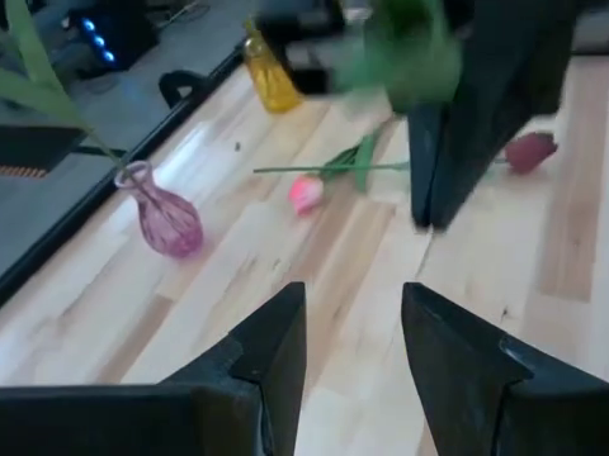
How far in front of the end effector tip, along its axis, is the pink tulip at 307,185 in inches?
13
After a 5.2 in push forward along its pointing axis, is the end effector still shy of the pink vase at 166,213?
yes
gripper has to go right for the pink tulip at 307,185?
no
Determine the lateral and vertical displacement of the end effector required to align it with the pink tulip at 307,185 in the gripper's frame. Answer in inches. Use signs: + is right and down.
(-1, 2)
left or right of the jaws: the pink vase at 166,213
left
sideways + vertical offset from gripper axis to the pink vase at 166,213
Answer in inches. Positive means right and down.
(-6, 3)
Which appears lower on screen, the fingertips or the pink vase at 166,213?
the fingertips
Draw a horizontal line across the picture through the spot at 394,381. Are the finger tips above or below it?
above
